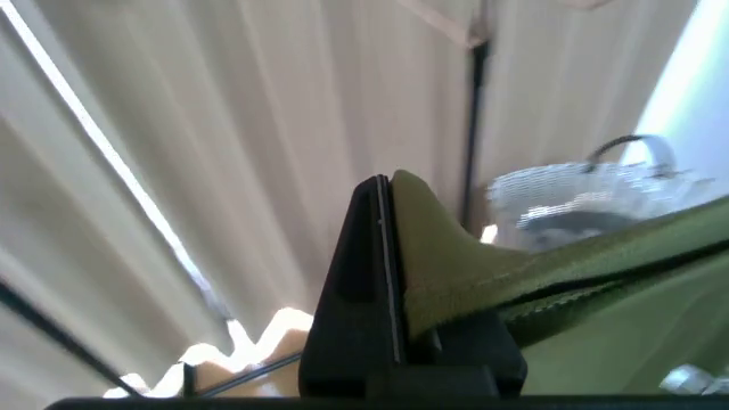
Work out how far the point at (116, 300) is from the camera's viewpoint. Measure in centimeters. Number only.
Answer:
82.4
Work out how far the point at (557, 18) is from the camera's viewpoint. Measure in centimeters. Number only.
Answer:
78.5
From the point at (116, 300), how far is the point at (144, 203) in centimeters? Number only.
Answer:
30.3
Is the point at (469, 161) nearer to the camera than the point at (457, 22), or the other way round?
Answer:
point at (457, 22)
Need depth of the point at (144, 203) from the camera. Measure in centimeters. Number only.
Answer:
67.6
